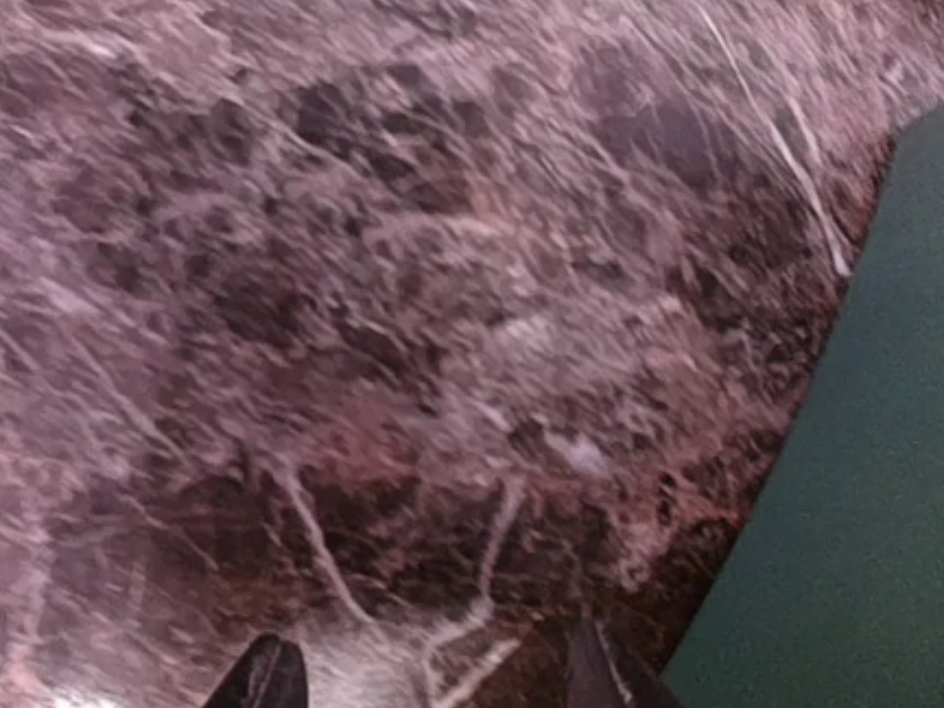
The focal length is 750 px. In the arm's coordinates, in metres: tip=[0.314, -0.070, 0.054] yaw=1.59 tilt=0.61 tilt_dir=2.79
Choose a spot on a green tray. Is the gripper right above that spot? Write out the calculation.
Green tray: pixel (916, 615)
Going straight down, the gripper lands at: (374, 575)
Error right in the image ~ 0.070 m
Error up in the image ~ -0.002 m
Image right, in the arm's axes = (cos(yaw), sin(yaw)) = (cos(1.59), sin(1.59)) = (-0.019, 1.000)
Image up, in the arm's axes = (-sin(yaw), cos(yaw)) = (-1.000, -0.019)
Move = error right * image right + error up * image up = 0.070 * (-0.019, 1.000) + (-0.002) * (-1.000, -0.019) = (0.001, 0.070) m
Goal = tip + move = (0.314, -0.070) + (0.001, 0.070) = (0.315, 0.000) m
Distance to move = sqrt(0.001**2 + 0.070**2) = 0.070 m
Lined up (within 0.02 m)? 0.070 >= 0.02, so no
